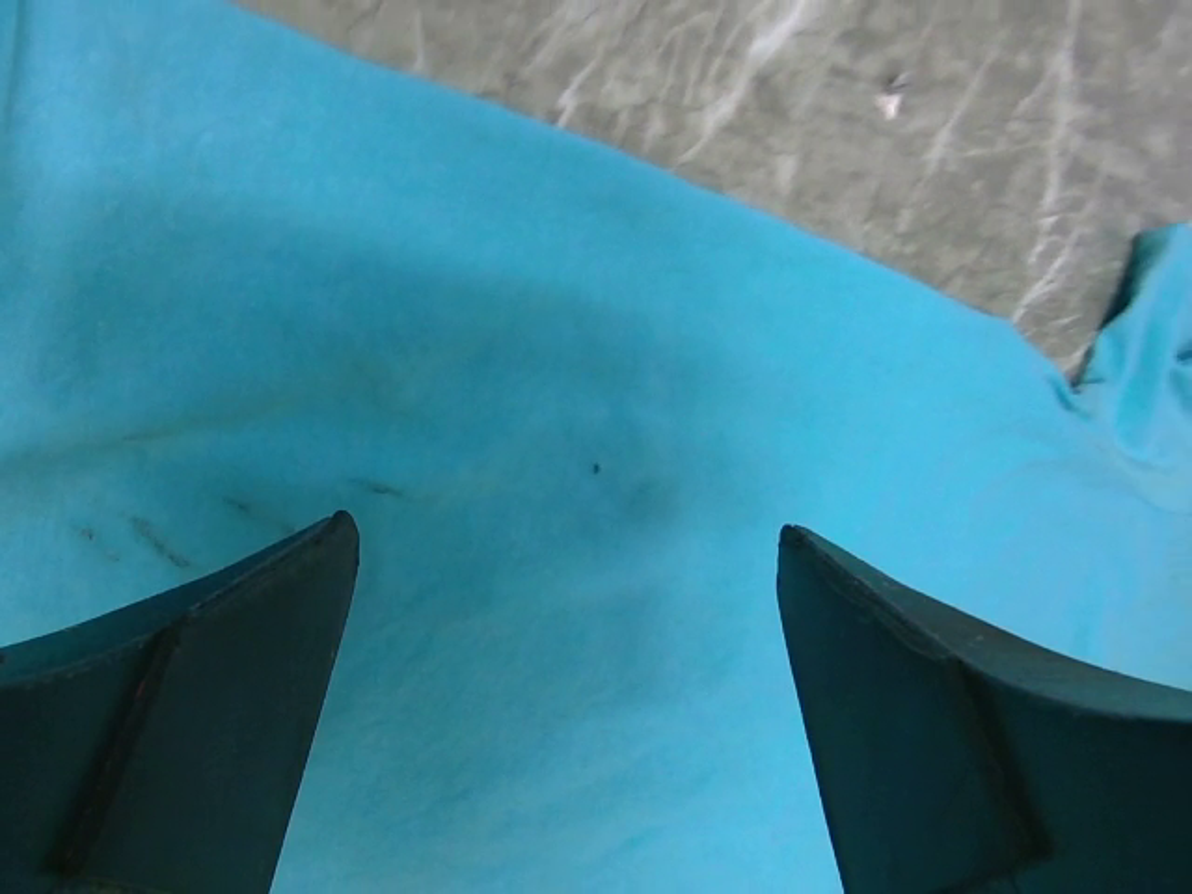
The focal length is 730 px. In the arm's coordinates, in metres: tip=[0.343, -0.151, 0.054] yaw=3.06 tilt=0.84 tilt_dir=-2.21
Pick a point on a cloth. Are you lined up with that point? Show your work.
Cloth: at (311, 284)
Spot straight below the gripper: (486, 491)
Error right in the image ≈ -0.039 m
Error up in the image ≈ 0.051 m
Image right, in the arm's axes = (cos(yaw), sin(yaw)) = (cos(3.06), sin(3.06)) = (-0.997, 0.082)
Image up, in the arm's axes = (-sin(yaw), cos(yaw)) = (-0.082, -0.997)
Move = error right × image right + error up × image up = -0.039 × (-0.997, 0.082) + 0.051 × (-0.082, -0.997) = (0.035, -0.054) m
New position = tip + move = (0.343, -0.151) + (0.035, -0.054) = (0.378, -0.205) m
Length of the move = √(0.035² + (-0.054)²) = 0.064 m
Lined up (within 0.02 m)? 0.064 ≥ 0.02, so no
